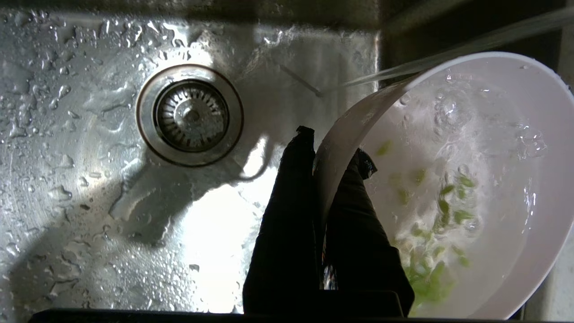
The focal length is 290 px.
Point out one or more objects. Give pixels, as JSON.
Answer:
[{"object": "bowl", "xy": [475, 125]}]

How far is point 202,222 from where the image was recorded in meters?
0.346

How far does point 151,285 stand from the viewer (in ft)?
1.134

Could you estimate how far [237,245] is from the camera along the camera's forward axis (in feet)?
1.181

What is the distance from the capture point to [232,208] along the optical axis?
1.151ft

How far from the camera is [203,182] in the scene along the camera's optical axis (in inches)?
13.25

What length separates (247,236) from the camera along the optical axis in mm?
362

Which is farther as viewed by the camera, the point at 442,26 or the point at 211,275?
the point at 211,275

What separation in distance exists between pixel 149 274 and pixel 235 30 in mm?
298

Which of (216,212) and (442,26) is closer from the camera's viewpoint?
(442,26)

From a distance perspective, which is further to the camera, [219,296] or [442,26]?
[219,296]

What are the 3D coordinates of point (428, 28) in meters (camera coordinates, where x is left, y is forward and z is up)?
(-0.130, 0.272, 0.129)

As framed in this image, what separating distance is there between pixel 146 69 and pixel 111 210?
15.8 centimetres

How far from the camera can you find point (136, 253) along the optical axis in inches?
13.23

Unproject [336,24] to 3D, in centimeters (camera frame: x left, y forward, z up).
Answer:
(-5.4, 33.4, 16.3)

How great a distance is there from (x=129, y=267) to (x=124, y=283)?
0.81 inches

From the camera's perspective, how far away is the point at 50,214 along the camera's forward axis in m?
0.304

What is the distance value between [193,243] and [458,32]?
34.3 centimetres
